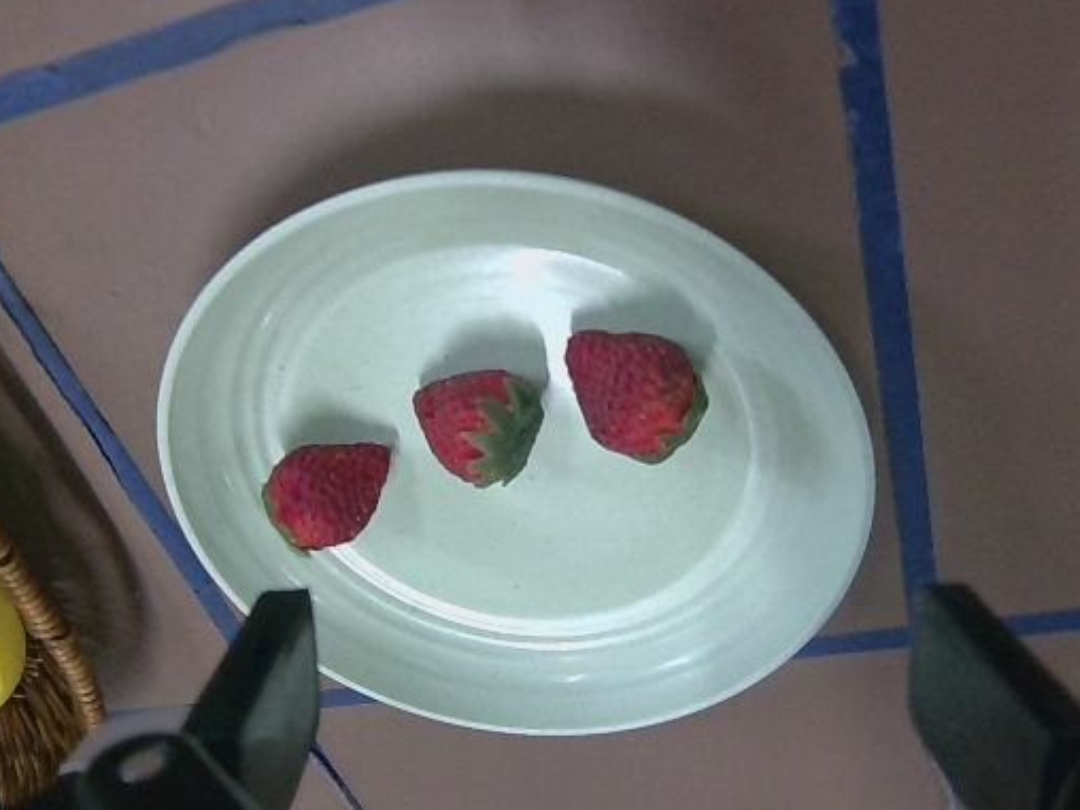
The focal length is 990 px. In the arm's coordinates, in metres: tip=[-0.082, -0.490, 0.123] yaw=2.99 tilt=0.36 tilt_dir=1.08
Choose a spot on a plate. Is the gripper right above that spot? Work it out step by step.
Plate: pixel (604, 592)
Spot straight below the gripper: (645, 299)
Offset right in the image: about -0.011 m
Offset up in the image: about -0.109 m
Image right, in the arm's axes = (cos(yaw), sin(yaw)) = (cos(2.99), sin(2.99)) = (-0.989, 0.151)
Image up, in the arm's axes = (-sin(yaw), cos(yaw)) = (-0.151, -0.989)
Move = offset right * image right + offset up * image up = -0.011 * (-0.989, 0.151) + (-0.109) * (-0.151, -0.989) = (0.027, 0.106) m
New position = tip + move = (-0.082, -0.490) + (0.027, 0.106) = (-0.055, -0.384) m
Length of the move = sqrt(0.027^2 + 0.106^2) = 0.109 m
Lined up (within 0.02 m)? 0.109 >= 0.02, so no
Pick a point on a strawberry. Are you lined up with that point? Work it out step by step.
Strawberry: pixel (638, 387)
Spot straight below the gripper: (645, 299)
Offset right in the image: about -0.001 m
Offset up in the image: about -0.016 m
Image right, in the arm's axes = (cos(yaw), sin(yaw)) = (cos(2.99), sin(2.99)) = (-0.989, 0.151)
Image up, in the arm's axes = (-sin(yaw), cos(yaw)) = (-0.151, -0.989)
Move = offset right * image right + offset up * image up = -0.001 * (-0.989, 0.151) + (-0.016) * (-0.151, -0.989) = (0.003, 0.016) m
New position = tip + move = (-0.082, -0.490) + (0.003, 0.016) = (-0.079, -0.474) m
Length of the move = sqrt(0.003^2 + 0.016^2) = 0.016 m
Lined up (within 0.02 m)? 0.016 < 0.02, so yes
